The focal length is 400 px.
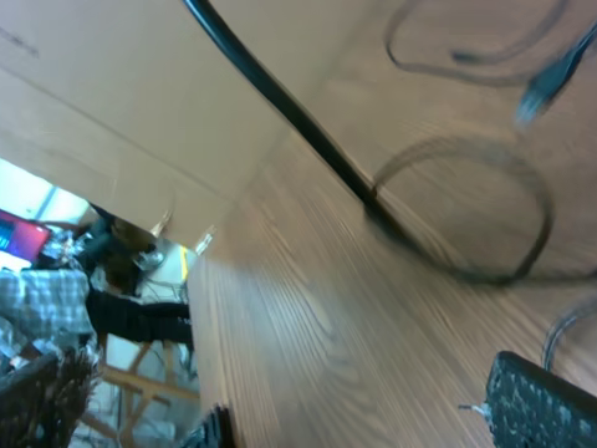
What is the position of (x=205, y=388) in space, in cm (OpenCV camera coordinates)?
(-14.4, 25.6, 62.4)

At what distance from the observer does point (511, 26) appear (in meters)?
0.473

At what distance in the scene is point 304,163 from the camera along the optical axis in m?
0.707

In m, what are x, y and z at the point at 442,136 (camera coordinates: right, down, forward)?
(0.170, -0.104, 0.480)

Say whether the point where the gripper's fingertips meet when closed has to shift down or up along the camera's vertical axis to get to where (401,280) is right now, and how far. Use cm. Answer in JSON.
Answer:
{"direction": "down", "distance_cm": 2.5}

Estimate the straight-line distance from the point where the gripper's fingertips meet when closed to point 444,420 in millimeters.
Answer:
290

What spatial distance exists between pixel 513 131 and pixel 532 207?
0.095m

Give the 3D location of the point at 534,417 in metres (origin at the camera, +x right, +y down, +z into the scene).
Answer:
(0.046, 0.038, 0.079)

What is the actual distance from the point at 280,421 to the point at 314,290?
0.160 m

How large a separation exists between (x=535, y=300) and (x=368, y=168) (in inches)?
11.51

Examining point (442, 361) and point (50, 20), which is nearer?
point (442, 361)

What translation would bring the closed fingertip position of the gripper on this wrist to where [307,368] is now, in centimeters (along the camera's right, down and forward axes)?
(1.2, 13.5, 37.8)

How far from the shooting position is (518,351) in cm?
30.9

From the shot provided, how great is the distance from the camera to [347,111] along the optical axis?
0.676 meters

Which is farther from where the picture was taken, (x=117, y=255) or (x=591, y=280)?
(x=117, y=255)

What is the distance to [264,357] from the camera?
54.6 centimetres

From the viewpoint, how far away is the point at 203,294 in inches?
30.80

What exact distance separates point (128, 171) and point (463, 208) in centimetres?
60.5

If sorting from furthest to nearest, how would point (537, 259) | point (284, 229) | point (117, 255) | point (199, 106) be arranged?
point (117, 255) > point (199, 106) > point (284, 229) > point (537, 259)

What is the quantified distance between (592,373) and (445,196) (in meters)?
0.213

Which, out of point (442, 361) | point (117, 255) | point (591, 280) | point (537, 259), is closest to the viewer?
point (591, 280)

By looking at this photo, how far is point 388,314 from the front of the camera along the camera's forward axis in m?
0.420

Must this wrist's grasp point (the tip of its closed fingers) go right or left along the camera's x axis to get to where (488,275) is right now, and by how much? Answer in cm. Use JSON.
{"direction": "right", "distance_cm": 16.8}

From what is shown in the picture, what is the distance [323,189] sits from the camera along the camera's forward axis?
62.3cm

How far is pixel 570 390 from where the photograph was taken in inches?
2.89

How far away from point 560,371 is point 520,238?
11.3 centimetres

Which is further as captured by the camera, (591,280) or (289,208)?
(289,208)
